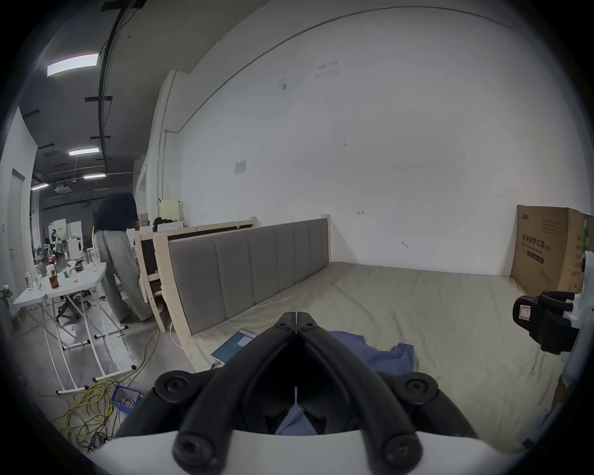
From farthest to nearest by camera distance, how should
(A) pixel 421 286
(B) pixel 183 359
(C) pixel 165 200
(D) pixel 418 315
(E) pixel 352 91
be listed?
1. (C) pixel 165 200
2. (E) pixel 352 91
3. (B) pixel 183 359
4. (A) pixel 421 286
5. (D) pixel 418 315

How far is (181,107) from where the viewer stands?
95.62 inches

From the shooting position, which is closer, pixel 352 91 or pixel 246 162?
pixel 352 91

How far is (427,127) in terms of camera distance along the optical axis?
83.2 centimetres

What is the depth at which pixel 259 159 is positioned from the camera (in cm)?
173.3

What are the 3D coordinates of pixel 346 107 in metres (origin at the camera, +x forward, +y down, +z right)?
(1.137, -1.063, 0.394)

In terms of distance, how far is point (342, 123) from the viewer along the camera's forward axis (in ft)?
3.902

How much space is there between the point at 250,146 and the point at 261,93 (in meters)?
0.707

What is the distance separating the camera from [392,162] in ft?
3.428

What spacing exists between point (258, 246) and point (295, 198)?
889 millimetres

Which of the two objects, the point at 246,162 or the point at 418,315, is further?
the point at 246,162

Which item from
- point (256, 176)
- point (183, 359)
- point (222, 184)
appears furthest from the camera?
point (222, 184)

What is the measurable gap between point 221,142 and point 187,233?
1.667m

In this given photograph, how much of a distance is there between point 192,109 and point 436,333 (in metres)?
4.404

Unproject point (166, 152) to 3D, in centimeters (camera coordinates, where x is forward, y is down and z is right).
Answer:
(297.6, -195.0, -297.8)

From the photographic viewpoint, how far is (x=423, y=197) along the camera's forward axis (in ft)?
3.167

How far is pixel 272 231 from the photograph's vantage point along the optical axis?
0.839 meters

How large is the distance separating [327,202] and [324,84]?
1.124m

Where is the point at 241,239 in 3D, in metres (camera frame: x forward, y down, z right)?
(0.690, 0.004, -0.226)

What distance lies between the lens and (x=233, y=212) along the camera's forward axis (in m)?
2.117

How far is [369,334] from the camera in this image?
50.5 cm

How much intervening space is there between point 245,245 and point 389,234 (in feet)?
3.195

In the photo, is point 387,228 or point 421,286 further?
point 387,228
